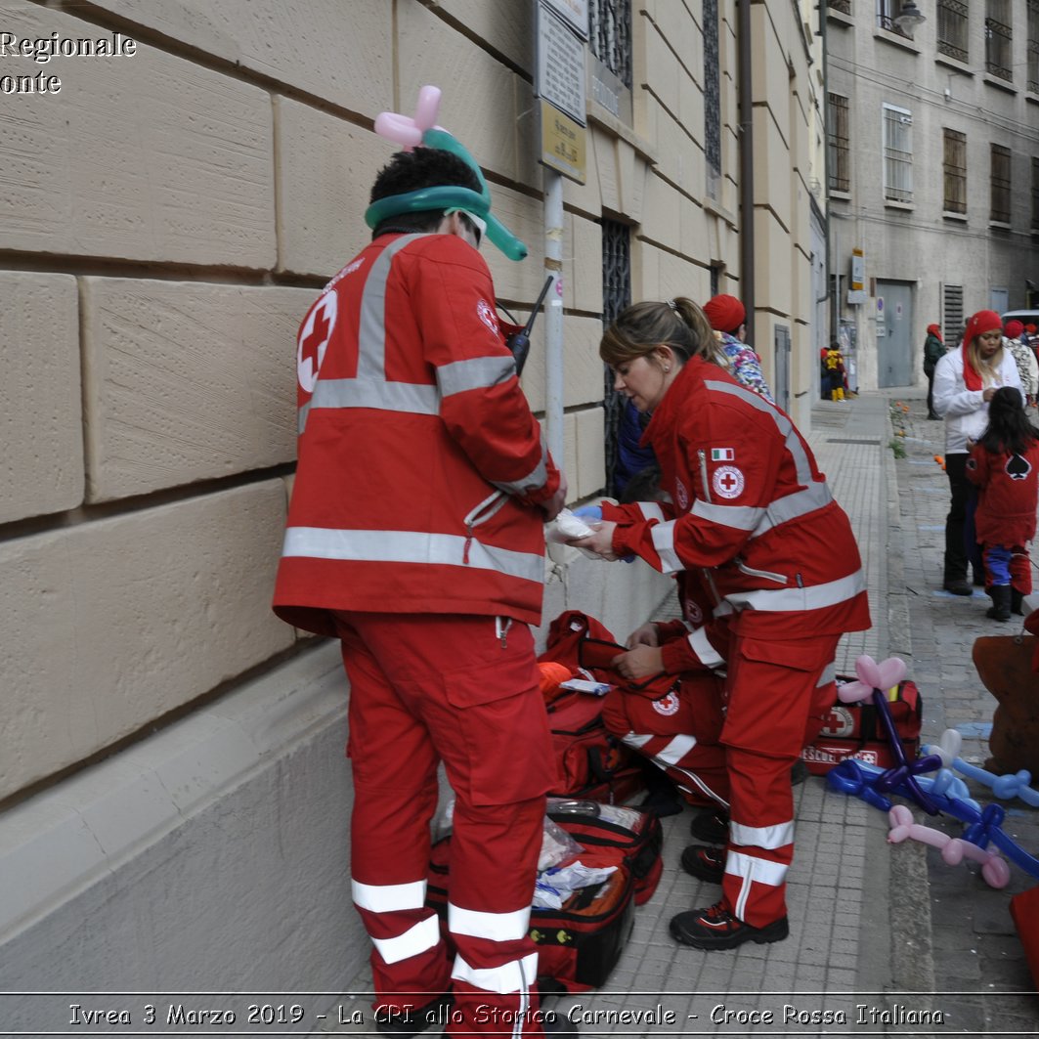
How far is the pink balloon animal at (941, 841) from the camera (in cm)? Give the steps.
Edge pixels: (889, 820), (1009, 880)
Real span: about 42.7 cm
Apparent span = sqrt((1009 - 889)^2 + (880 - 820)^2) = 134 px
Focal length: about 1150 px
Depth = focal length * real span / apparent span = 1150 * 42.7 / 134 = 366.5 cm
